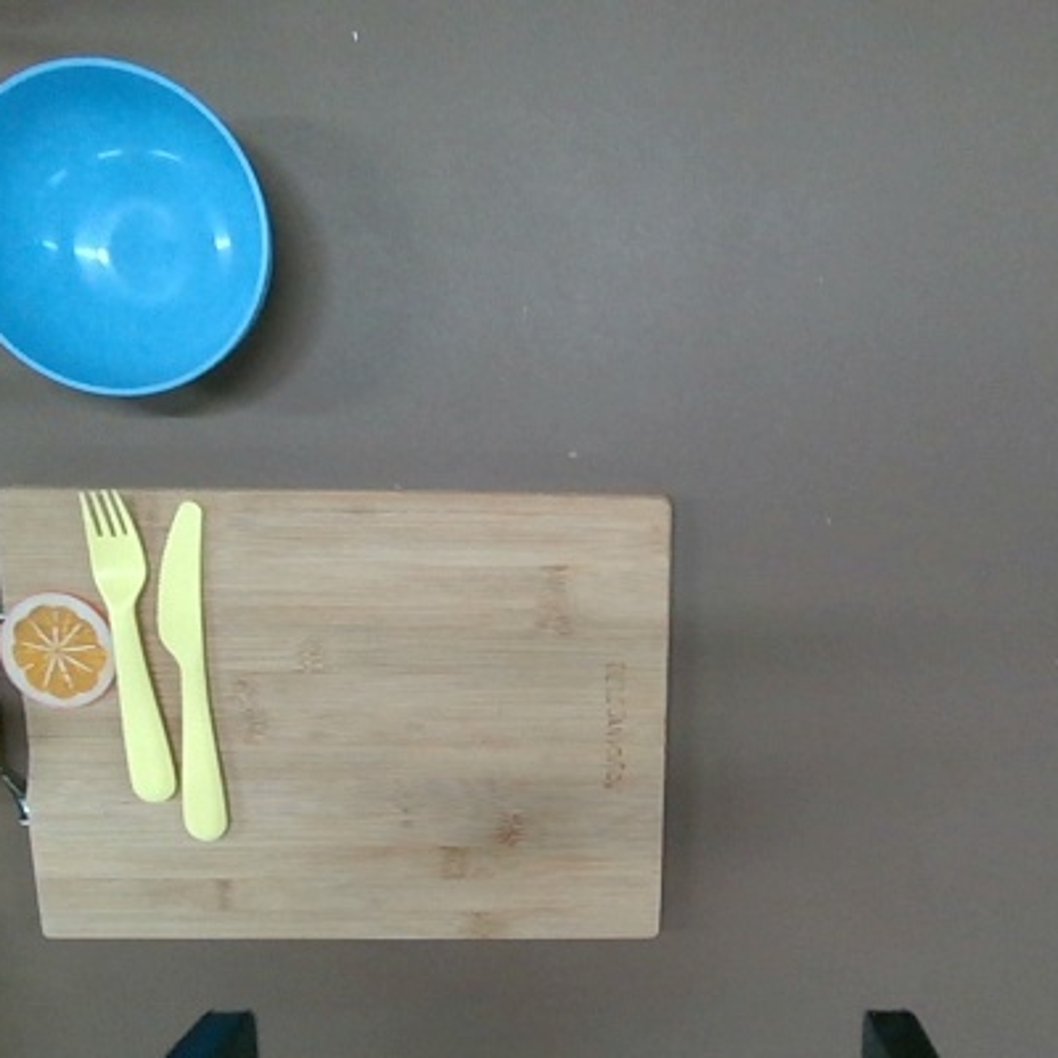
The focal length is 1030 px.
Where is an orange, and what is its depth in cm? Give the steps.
Pixel: (51, 641)
Endpoints: (55, 593), (55, 707)
Apparent size = 707 − 593 = 114 px
Real size ≈ 5.7 cm
Depth = focal length × real size / apparent size = 1030 × 5.7 / 114 = 51.5 cm
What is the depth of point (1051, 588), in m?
0.54
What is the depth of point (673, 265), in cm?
49.4
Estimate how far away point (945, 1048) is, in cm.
59.2
